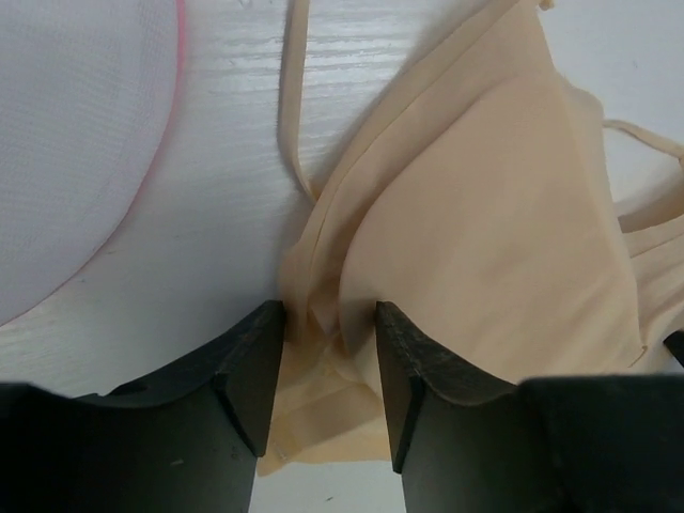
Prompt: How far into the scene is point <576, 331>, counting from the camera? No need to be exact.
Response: It's roughly 0.19 meters from the lens.

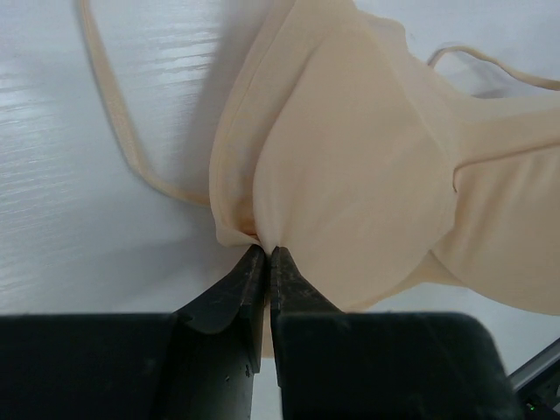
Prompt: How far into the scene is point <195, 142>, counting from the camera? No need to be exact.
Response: It's roughly 0.14 meters from the lens.

